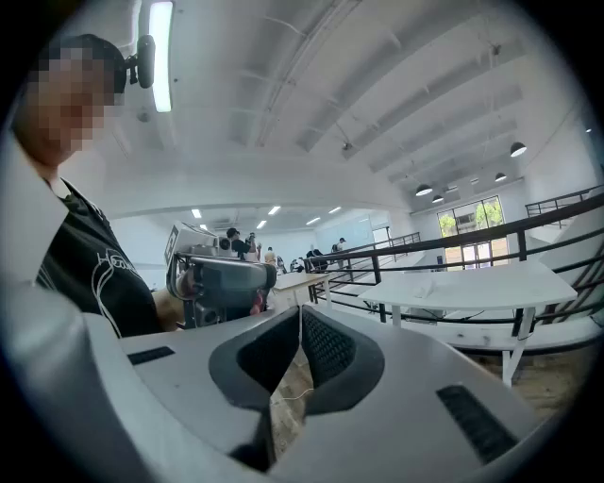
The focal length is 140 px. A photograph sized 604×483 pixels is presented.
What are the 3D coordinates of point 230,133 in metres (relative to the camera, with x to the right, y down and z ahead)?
(-1.400, -2.096, 2.244)

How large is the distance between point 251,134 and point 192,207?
1.711 m

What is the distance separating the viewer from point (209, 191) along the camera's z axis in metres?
2.228

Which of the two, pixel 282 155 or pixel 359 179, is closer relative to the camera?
pixel 282 155

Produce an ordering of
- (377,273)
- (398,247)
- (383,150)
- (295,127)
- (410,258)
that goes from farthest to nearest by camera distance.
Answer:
(410,258) → (383,150) → (295,127) → (377,273) → (398,247)

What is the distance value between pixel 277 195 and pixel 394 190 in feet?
17.826

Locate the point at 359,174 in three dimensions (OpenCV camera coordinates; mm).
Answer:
(1900, -2190, 4358)

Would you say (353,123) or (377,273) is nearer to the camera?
(377,273)

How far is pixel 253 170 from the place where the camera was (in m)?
2.656

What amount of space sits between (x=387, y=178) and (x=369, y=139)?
2830mm

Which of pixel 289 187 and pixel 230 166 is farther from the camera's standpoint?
pixel 289 187

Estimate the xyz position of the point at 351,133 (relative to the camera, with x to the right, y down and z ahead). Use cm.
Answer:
(127.2, -276.5, 308.4)

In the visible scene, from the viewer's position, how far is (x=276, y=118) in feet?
6.431

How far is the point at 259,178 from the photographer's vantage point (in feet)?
8.874

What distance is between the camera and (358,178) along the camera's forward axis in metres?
4.303

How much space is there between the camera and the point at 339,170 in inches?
153.28

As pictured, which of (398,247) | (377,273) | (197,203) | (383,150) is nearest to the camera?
(398,247)

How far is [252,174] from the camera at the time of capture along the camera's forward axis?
2.640 meters

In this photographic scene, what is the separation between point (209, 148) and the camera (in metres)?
2.231

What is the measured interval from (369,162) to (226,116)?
4.562 m

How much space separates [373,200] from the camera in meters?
4.620

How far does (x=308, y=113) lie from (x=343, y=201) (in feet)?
7.781

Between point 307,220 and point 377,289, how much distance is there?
19.052 ft
